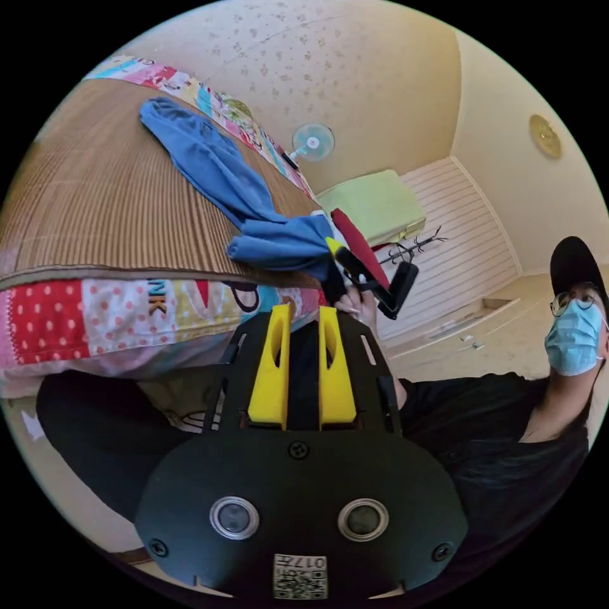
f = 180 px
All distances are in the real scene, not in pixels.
- straight-line distance pixel <362, 220> to pixel <431, 357>: 2.00 m
- pixel <354, 162> depth from viewpoint: 1.98 m
- camera proximity pixel <276, 278> vs pixel <431, 357>: pixel <276, 278>
- est. distance pixel <276, 292> to pixel <349, 197>: 2.64 m
- pixel <276, 292> z-depth: 0.43 m
- pixel <349, 197> depth estimate: 2.35 m
